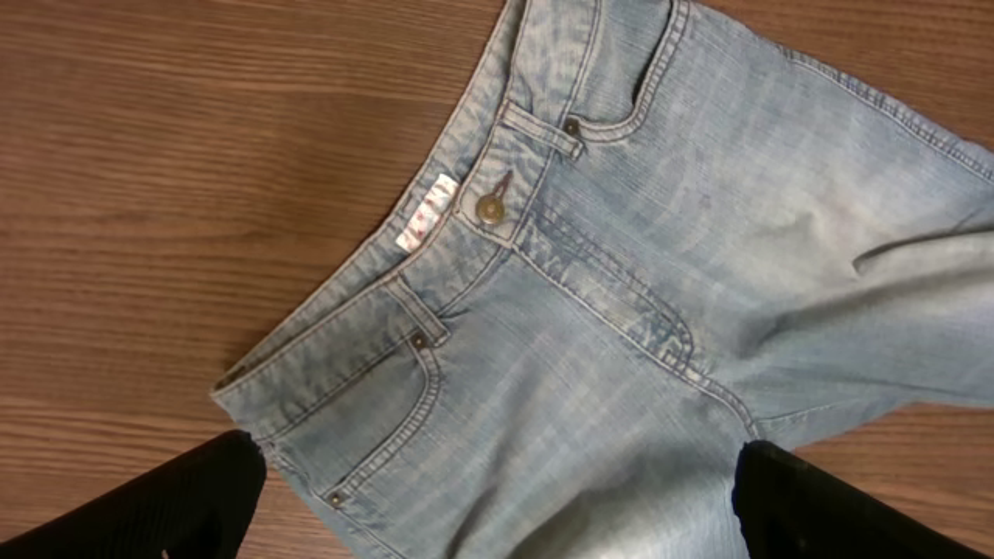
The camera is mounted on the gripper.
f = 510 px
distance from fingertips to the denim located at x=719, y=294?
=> About 28.2 cm.
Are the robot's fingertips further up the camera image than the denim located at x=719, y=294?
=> No.
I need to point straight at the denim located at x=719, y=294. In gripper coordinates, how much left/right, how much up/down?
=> Right: 14.7 cm, down: 8.2 cm.
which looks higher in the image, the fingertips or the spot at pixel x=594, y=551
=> The fingertips.
